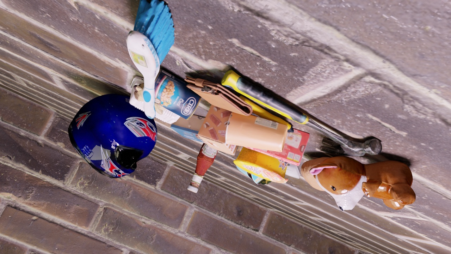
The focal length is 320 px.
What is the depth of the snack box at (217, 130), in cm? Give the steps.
Edges: (198, 132), (237, 147)
True size parallel to the image plane ≈ 10.4 cm
Apparent size = sqrt((237 - 198)^2 + (147 - 132)^2) = 42 px
Depth = focal length * true size / apparent size = 320 * 10.4 / 42 = 79.2 cm
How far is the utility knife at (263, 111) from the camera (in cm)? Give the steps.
Edges: (240, 97), (293, 128)
True size parallel to the image plane ≈ 13.4 cm
Apparent size = sqrt((293 - 240)^2 + (128 - 97)^2) = 61 px
Depth = focal length * true size / apparent size = 320 * 13.4 / 61 = 70.3 cm
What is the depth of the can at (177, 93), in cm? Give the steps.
Edges: (154, 83), (197, 106)
True size parallel to the image plane ≈ 11.1 cm
Apparent size = sqrt((197 - 154)^2 + (106 - 83)^2) = 49 px
Depth = focal length * true size / apparent size = 320 * 11.1 / 49 = 72.5 cm
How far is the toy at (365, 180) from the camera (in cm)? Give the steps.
Edges: (303, 177), (412, 177)
True size parallel to the image plane ≈ 23.3 cm
Apparent size = 412 - 303 = 109 px
Depth = focal length * true size / apparent size = 320 * 23.3 / 109 = 68.4 cm
